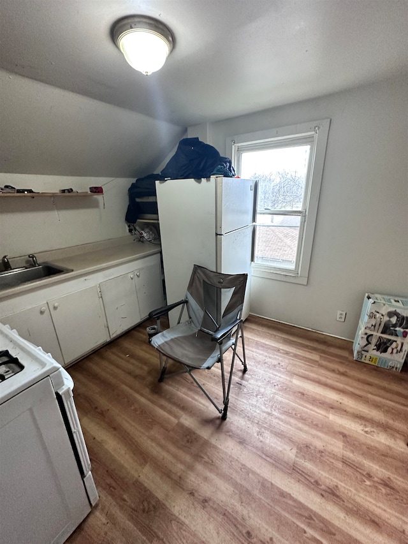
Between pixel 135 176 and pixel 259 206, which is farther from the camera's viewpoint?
pixel 135 176

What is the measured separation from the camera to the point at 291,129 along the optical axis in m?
2.01

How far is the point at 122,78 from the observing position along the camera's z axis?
56.7 inches

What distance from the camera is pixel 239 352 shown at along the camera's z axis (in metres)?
2.14

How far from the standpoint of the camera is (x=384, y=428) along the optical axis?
4.71ft

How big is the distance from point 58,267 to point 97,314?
0.56 metres

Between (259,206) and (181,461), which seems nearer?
(181,461)

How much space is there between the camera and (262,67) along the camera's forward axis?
4.52ft

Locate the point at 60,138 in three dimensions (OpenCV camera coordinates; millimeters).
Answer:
(-1262, -1169, 1908)

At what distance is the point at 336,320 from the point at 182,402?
1.73 m

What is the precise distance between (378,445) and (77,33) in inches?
110

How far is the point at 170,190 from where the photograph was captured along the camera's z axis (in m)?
1.90

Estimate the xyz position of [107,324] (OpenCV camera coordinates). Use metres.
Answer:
(-0.98, 0.53, 2.20)

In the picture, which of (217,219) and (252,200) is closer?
(217,219)

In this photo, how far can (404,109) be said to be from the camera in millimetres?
1610

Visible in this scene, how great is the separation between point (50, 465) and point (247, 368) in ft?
4.85

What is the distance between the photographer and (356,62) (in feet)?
4.47

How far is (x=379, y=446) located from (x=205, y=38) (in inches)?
99.1

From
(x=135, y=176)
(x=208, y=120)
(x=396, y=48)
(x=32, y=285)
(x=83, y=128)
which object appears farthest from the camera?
(x=135, y=176)

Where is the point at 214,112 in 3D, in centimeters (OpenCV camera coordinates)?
(10, -155, 212)

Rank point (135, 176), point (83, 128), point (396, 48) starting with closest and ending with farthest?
point (396, 48) → point (83, 128) → point (135, 176)

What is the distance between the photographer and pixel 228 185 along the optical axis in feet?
5.60

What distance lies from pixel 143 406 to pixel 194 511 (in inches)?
27.7
